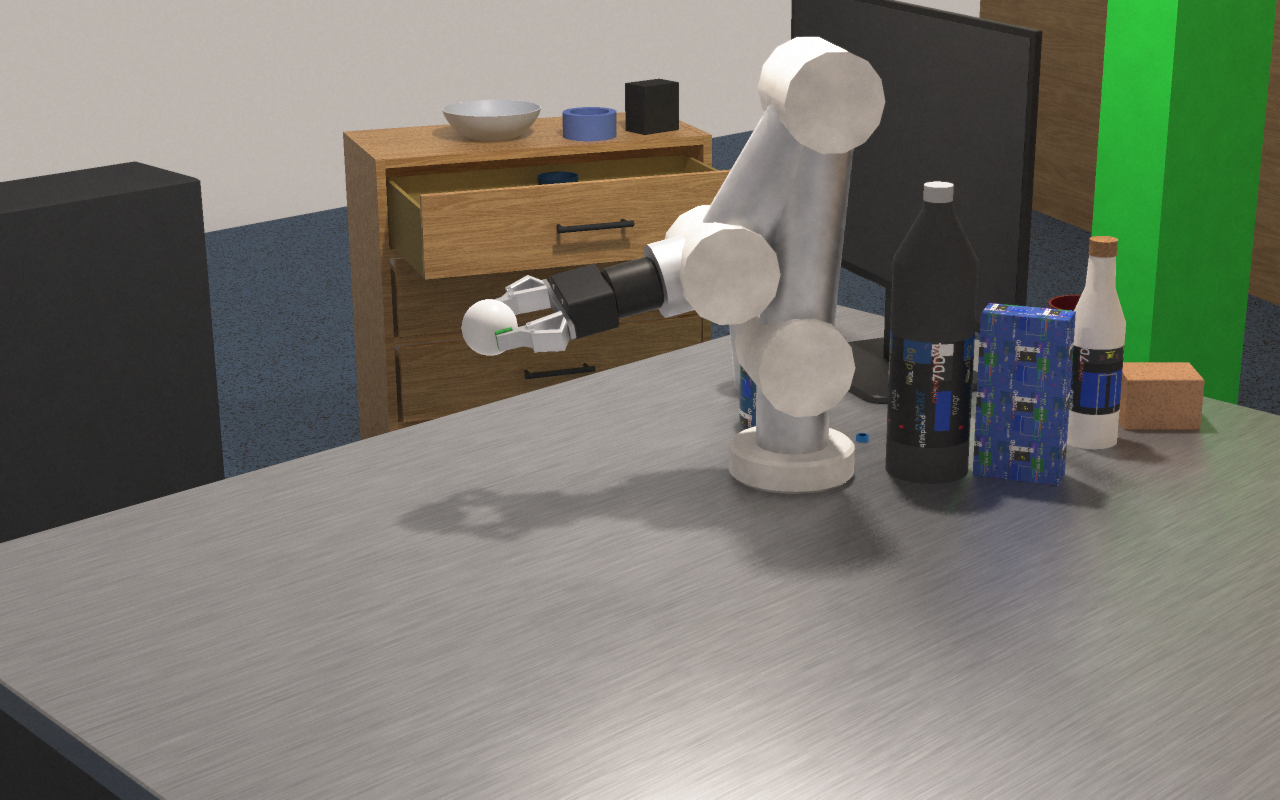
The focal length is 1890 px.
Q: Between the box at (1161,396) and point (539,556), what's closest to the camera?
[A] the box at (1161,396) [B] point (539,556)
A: [B]
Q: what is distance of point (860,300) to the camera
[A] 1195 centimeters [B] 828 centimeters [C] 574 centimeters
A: [C]
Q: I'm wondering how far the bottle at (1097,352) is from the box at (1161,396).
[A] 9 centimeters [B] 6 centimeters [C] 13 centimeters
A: [C]
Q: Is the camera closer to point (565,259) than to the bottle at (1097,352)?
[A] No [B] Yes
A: [A]
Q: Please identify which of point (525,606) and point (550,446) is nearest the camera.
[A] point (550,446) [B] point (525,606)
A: [B]
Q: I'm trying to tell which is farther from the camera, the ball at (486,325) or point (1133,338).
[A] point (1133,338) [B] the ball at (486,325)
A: [A]
